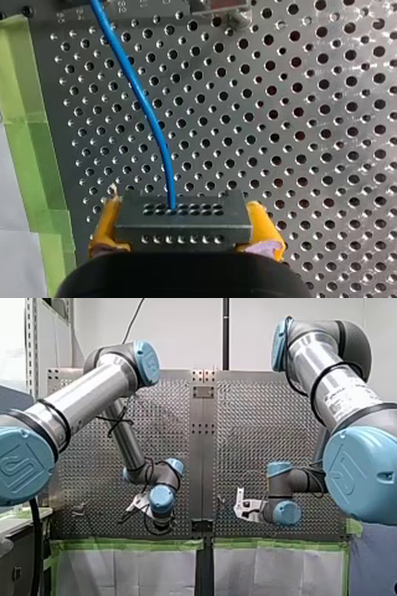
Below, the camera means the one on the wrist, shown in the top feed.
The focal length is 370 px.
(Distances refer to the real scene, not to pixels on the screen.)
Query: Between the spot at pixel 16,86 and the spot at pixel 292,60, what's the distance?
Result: Just about 25.9 cm.
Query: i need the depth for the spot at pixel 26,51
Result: The camera is 35.0 cm from the spot at pixel 26,51.
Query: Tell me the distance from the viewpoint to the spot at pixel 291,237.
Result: Its depth is about 34.2 cm.
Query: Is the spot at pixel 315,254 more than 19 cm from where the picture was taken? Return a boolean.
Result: True
